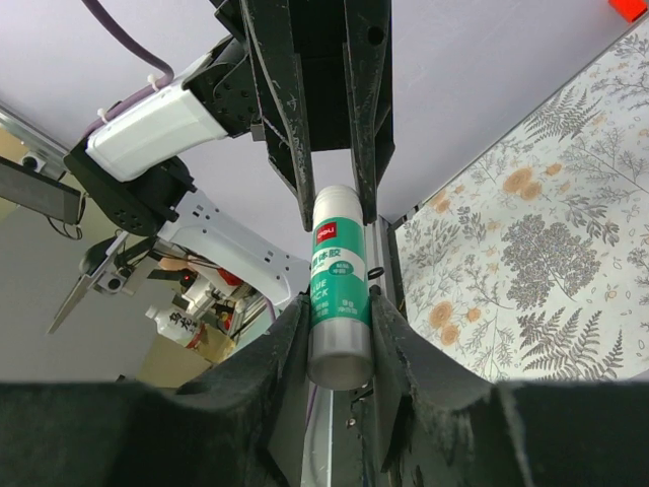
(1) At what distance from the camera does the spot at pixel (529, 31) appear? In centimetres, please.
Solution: about 68.8 cm
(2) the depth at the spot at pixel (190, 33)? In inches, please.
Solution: about 28.1 in
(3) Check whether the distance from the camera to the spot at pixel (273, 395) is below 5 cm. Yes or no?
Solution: no
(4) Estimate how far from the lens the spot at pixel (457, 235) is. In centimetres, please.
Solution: about 64.8 cm
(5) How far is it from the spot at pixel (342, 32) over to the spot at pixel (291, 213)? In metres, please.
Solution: about 0.702 m
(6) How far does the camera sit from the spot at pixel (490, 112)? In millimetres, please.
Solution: about 768 mm
